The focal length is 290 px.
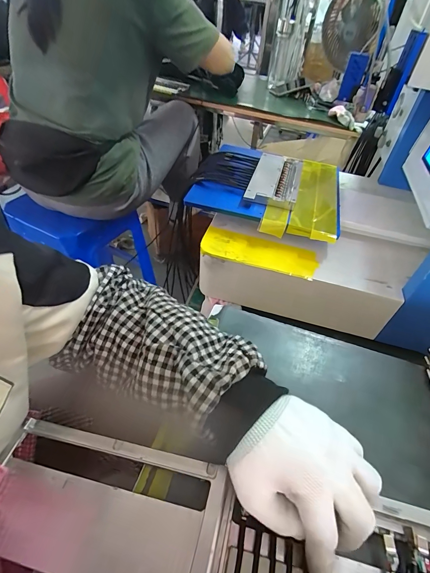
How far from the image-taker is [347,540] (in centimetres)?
18.9

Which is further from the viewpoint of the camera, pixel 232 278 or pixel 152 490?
pixel 232 278

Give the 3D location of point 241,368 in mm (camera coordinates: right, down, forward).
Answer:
(20, 61, 217)

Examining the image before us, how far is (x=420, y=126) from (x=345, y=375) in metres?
0.58

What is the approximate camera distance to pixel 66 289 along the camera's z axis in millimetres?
268

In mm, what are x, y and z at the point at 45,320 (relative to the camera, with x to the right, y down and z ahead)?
(-138, 28, 248)

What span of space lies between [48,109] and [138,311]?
0.64 m

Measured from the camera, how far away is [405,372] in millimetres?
313

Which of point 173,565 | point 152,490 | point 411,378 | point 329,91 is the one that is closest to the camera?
point 173,565

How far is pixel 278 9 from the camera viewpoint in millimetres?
1369

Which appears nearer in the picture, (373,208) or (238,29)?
(373,208)

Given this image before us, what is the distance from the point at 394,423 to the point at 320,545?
0.15 m

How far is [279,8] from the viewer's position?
1.36 metres

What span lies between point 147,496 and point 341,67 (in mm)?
1268

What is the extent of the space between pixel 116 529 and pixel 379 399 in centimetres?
26.1

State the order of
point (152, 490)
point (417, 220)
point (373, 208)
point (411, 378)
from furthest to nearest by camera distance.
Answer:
point (373, 208)
point (417, 220)
point (411, 378)
point (152, 490)

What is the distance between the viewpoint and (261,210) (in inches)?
20.80

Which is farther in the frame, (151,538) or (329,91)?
(329,91)

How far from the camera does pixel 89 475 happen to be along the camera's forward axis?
9.57 inches

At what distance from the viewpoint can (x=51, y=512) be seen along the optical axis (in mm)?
232

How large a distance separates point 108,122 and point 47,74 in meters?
0.14

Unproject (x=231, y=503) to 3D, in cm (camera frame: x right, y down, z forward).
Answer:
(1.3, 16.6, 22.5)

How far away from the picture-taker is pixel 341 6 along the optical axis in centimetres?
92.8
